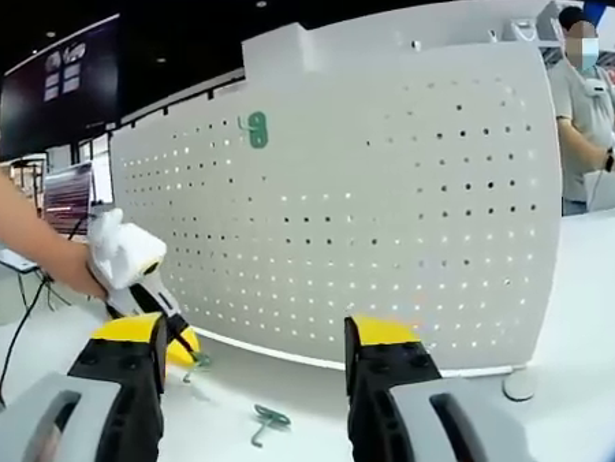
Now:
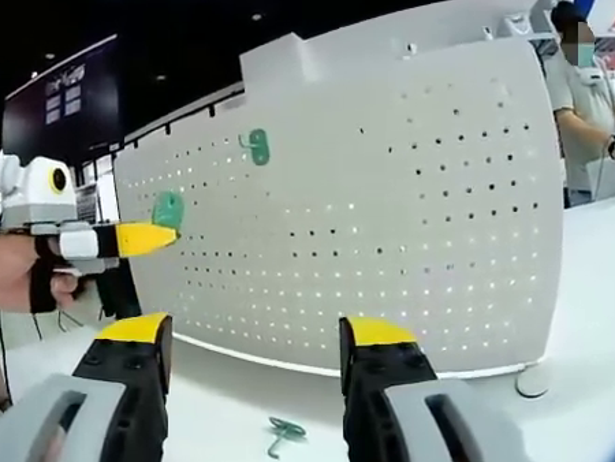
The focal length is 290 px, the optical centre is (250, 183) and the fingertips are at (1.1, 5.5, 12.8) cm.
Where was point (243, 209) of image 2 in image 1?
[238, 192]
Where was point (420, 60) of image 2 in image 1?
[424, 56]
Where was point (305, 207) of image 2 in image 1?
[301, 193]
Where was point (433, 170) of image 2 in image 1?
[433, 164]
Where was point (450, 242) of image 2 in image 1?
[445, 238]
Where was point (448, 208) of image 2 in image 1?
[446, 203]
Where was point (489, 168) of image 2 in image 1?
[489, 166]
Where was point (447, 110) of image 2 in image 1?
[450, 105]
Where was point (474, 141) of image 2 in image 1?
[476, 138]
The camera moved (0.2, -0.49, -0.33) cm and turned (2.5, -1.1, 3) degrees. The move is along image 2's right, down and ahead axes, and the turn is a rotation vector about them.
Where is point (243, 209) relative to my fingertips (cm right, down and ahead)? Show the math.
Same point in image 1: (238, 192)
Lens distortion: small
With the camera's turn undone = (238, 192) rotated by (-2.5, 1.1, -3) degrees = (244, 205)
Parallax in y = 205 - 209 = -4 px, too small to triangulate
Estimated depth ≈ 38.0 cm
Right of the camera = (x - centre x) · depth / focal length = (243 - 250) · 38.0 / 290 = -0.9 cm
Down from the camera = (y - centre y) · depth / focal length = (209 - 183) · 38.0 / 290 = 3.4 cm
From the fingertips = (right, down, depth) - fingertips = (-0.9, 3.4, 38.0) - (1.1, 5.5, 12.8) = (-2.0, -2.1, 25.2) cm
Would closing now pinch that exact spot? no
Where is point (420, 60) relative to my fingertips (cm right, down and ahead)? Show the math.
Same point in image 1: (424, 56)
Lens distortion: too large to triangulate
Estimated depth ≈ 24.1 cm
Right of the camera ≈ 17.4 cm
Down from the camera ≈ -12.6 cm
From the fingertips = (right, down, depth) - fingertips = (17.4, -12.6, 24.1) - (1.1, 5.5, 12.8) = (16.3, -18.1, 11.3) cm
Would closing now pinch that exact spot? no
